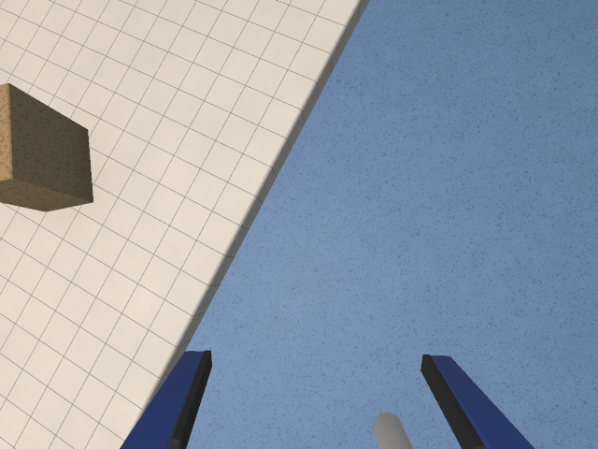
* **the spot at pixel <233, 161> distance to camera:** 11.0 inches
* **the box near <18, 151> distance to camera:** 8.5 inches
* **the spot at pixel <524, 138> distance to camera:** 47.1 inches
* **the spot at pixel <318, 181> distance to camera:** 48.7 inches
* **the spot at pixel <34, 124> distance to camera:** 9.2 inches
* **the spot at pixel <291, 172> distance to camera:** 49.2 inches
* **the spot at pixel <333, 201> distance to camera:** 48.1 inches
